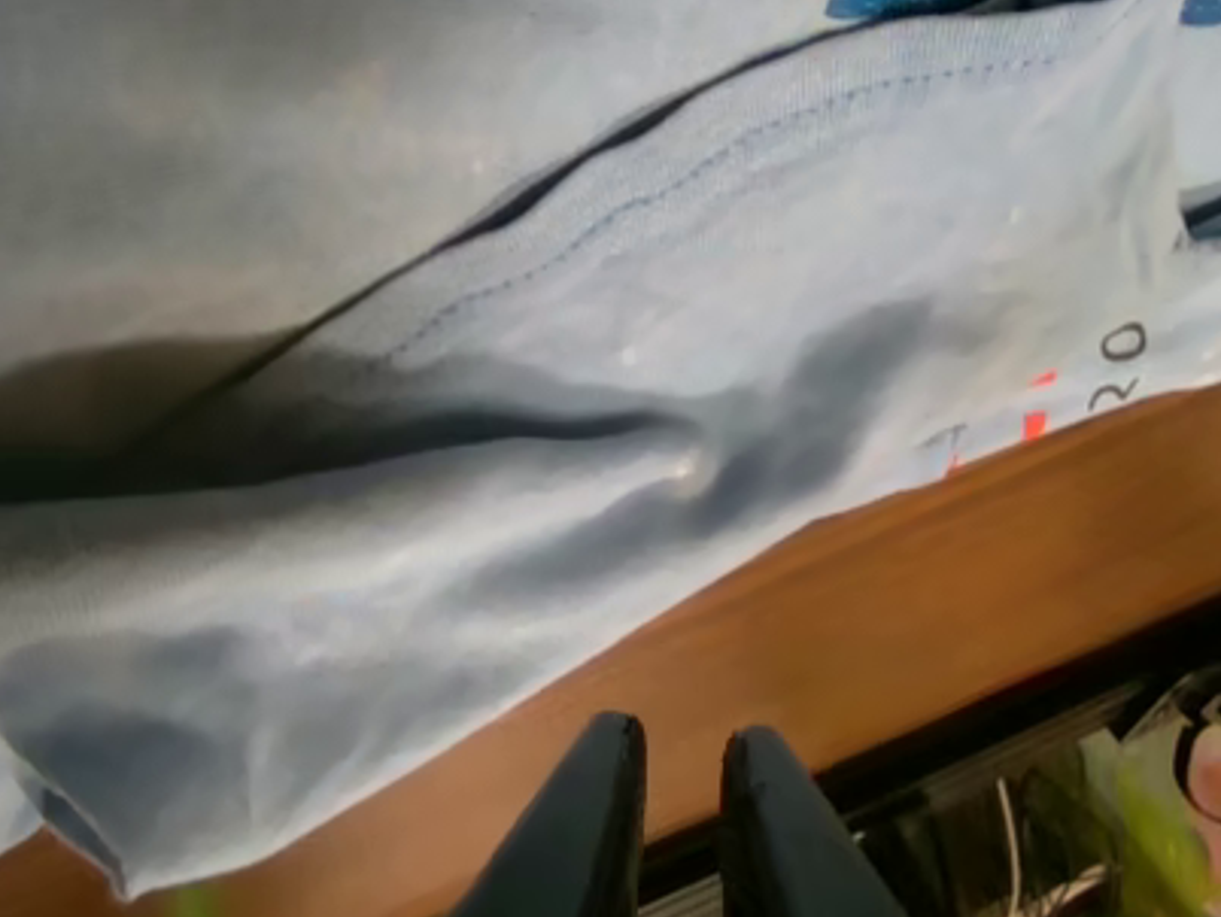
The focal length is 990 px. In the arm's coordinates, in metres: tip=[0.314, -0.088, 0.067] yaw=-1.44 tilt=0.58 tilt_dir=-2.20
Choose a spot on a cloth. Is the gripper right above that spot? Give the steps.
Cloth: at (405, 165)
Going straight down, the gripper lands at: (459, 288)
Offset right in the image ≈ -0.002 m
Offset up in the image ≈ 0.020 m
Image right, in the arm's axes = (cos(yaw), sin(yaw)) = (cos(-1.44), sin(-1.44)) = (0.130, -0.991)
Image up, in the arm's axes = (-sin(yaw), cos(yaw)) = (0.991, 0.130)
Move = offset right × image right + offset up × image up = -0.002 × (0.130, -0.991) + 0.020 × (0.991, 0.130) = (0.020, 0.005) m
Target = tip + move = (0.314, -0.088) + (0.020, 0.005) = (0.334, -0.083) m
Distance to move = √(0.020² + 0.005²) = 0.021 m
Lined up (within 0.02 m)? 0.021 ≥ 0.02, so no
